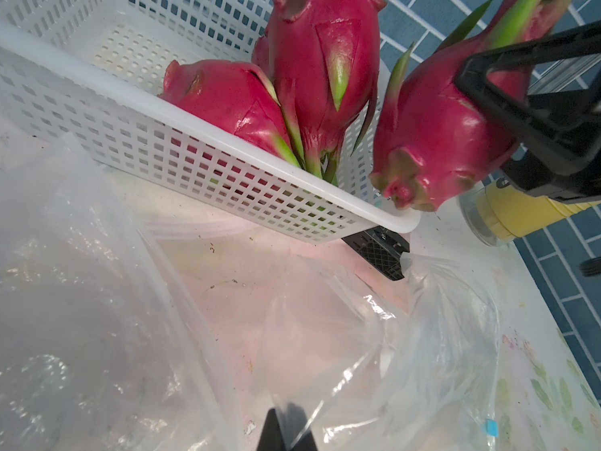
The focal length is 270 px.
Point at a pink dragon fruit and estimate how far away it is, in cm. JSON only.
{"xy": [323, 34], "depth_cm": 18.4}
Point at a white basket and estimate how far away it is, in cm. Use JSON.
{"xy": [58, 96], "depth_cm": 16.2}
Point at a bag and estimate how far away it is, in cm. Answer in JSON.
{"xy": [69, 380], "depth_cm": 16.6}
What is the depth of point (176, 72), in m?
0.21
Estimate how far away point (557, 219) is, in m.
0.44
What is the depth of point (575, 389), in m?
0.47
